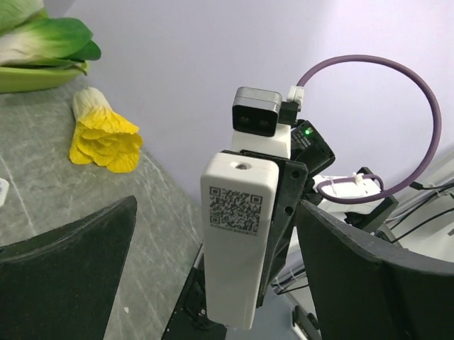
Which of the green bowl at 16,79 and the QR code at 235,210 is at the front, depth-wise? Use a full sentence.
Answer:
In the depth comparison of the green bowl at 16,79 and the QR code at 235,210, the closer one is the QR code.
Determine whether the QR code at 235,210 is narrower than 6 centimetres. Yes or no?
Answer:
yes
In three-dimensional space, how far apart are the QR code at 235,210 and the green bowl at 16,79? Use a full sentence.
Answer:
From the QR code at 235,210 to the green bowl at 16,79 it is 0.506 metres.
